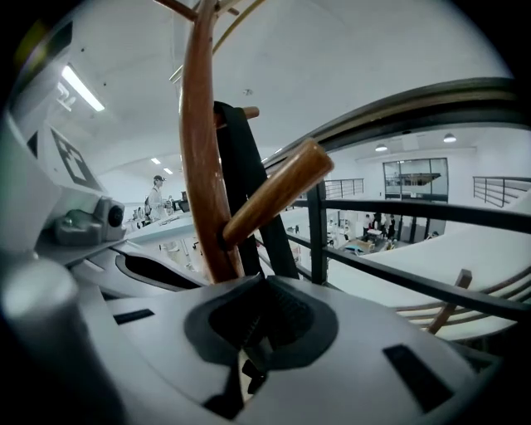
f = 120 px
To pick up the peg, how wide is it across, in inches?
Approximately 0.6 in.
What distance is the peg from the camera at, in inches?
Approximately 2.3 in.
